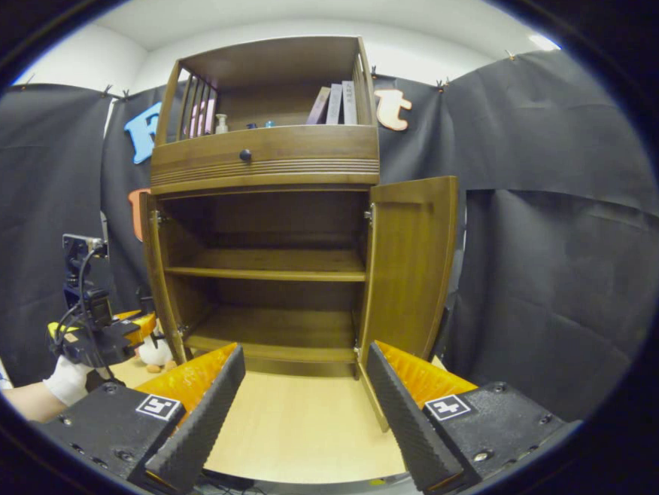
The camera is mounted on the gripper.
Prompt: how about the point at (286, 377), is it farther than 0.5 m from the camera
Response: Yes.

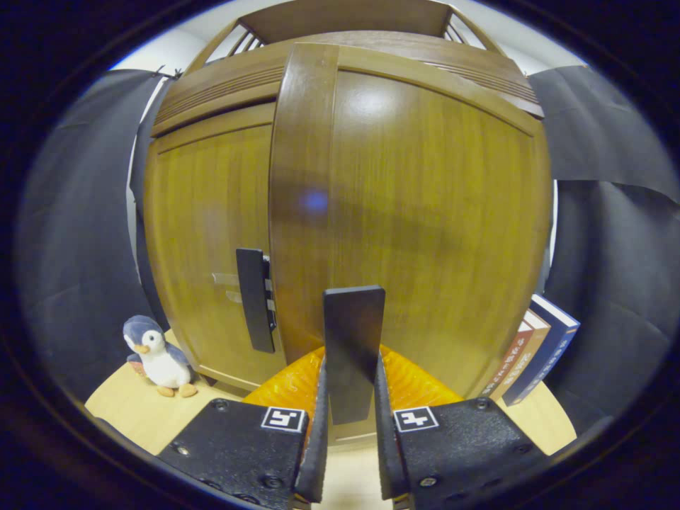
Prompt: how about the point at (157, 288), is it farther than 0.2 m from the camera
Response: Yes.

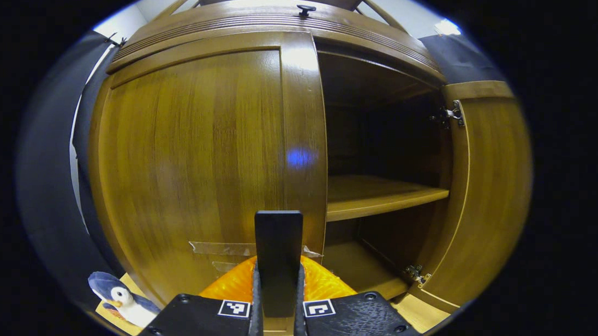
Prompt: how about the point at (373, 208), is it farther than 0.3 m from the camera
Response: No.

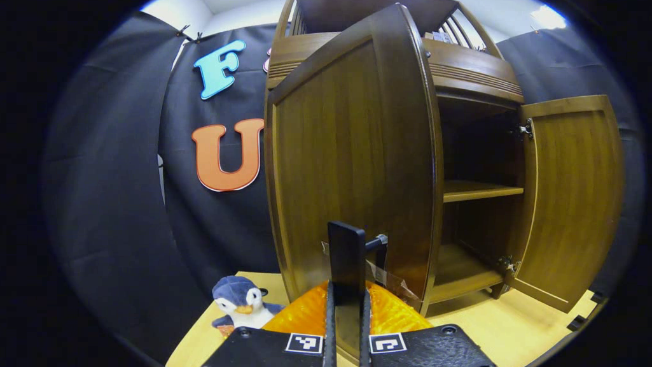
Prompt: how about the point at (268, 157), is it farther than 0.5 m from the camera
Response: No.

